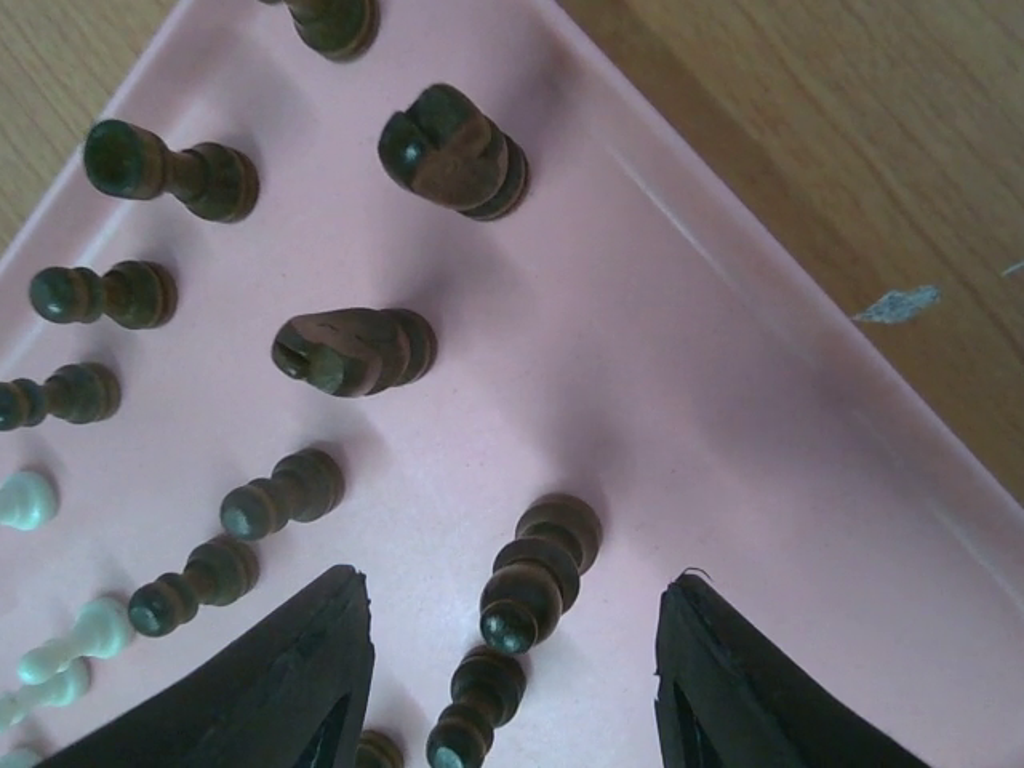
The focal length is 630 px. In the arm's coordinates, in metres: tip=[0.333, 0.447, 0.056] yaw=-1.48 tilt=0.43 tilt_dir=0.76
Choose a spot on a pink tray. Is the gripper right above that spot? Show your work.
Pink tray: at (642, 360)
Spot straight below the gripper: (519, 605)
Gap right in the image: about 0.013 m
Gap up in the image: about 0.036 m
Image right, in the arm's axes = (cos(yaw), sin(yaw)) = (cos(-1.48), sin(-1.48)) = (0.091, -0.996)
Image up, in the arm's axes = (-sin(yaw), cos(yaw)) = (0.996, 0.091)
Move = gap right * image right + gap up * image up = 0.013 * (0.091, -0.996) + 0.036 * (0.996, 0.091) = (0.037, -0.010) m
Goal = tip + move = (0.333, 0.447) + (0.037, -0.010) = (0.370, 0.437) m
Distance to move = sqrt(0.037^2 + (-0.010)^2) = 0.038 m
Lined up (within 0.02 m)? 0.038 >= 0.02, so no
